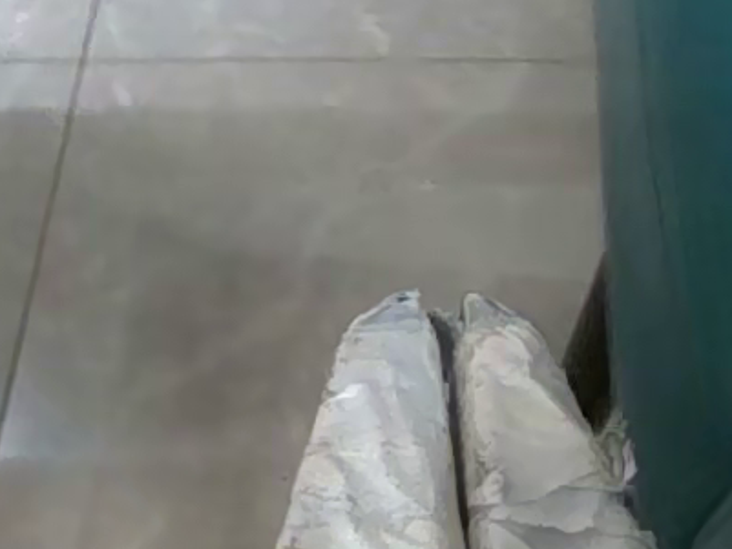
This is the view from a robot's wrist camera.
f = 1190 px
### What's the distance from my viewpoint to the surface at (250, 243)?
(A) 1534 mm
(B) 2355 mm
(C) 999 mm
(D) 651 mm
C

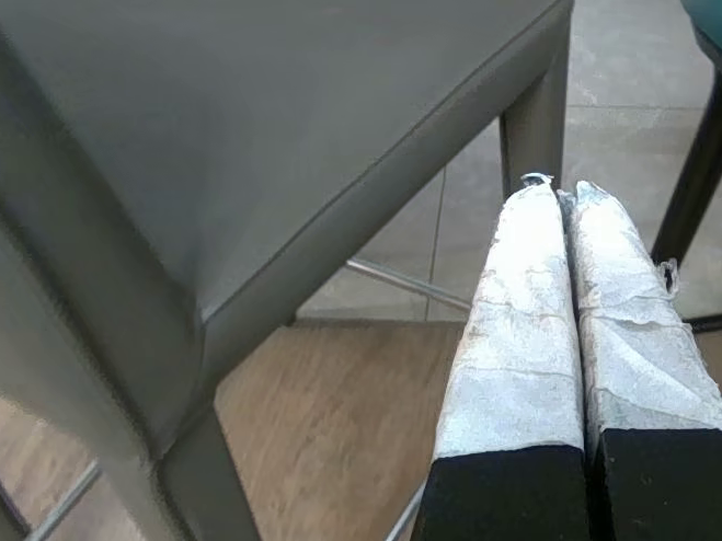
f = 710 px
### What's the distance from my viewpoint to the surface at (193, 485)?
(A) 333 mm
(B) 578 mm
A

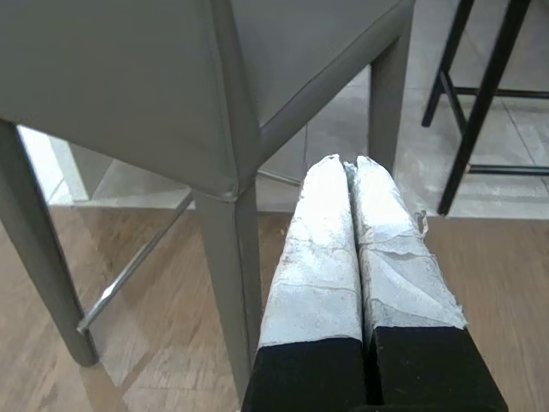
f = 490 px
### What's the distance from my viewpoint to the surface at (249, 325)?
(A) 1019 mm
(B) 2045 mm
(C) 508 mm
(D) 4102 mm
C

